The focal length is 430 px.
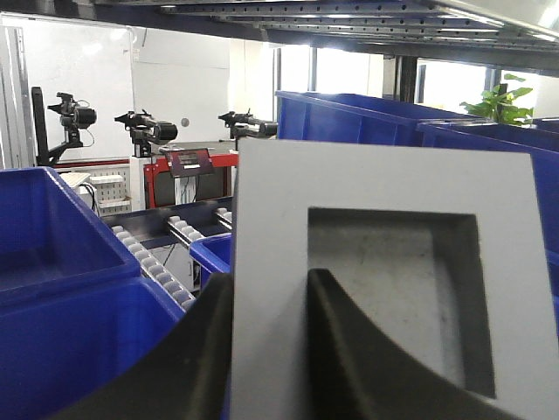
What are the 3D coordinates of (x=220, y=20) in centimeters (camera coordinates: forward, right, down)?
(86.5, -9.4, -34.4)

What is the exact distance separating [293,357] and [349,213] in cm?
4.5

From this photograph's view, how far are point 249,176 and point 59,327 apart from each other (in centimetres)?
41.8

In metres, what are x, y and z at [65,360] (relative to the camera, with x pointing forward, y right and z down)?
(0.471, -0.218, 0.181)

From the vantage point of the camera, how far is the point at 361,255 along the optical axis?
13.7 centimetres

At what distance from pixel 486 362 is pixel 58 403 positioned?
1.635 feet

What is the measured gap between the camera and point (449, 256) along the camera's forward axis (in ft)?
0.46

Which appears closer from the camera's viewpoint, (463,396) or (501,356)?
(463,396)

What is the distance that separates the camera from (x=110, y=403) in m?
0.06

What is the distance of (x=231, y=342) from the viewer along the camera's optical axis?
10.8 centimetres

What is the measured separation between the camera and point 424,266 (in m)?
0.14

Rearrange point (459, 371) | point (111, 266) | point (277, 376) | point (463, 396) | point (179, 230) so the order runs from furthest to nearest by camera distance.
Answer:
1. point (179, 230)
2. point (111, 266)
3. point (459, 371)
4. point (277, 376)
5. point (463, 396)

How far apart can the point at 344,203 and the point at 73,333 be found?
0.44 meters

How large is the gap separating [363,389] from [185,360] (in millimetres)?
30

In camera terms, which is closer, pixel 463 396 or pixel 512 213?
pixel 463 396

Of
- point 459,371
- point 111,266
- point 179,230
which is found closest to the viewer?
point 459,371

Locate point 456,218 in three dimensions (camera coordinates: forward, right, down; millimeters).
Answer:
(137, 60, 8)

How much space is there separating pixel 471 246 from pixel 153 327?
1.362 ft

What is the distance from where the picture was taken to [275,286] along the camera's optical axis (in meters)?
0.12

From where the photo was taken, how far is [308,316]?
112 millimetres

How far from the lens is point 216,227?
44.24 inches

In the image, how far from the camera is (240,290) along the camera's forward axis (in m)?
0.11

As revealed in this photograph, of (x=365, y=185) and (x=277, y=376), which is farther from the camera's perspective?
(x=365, y=185)
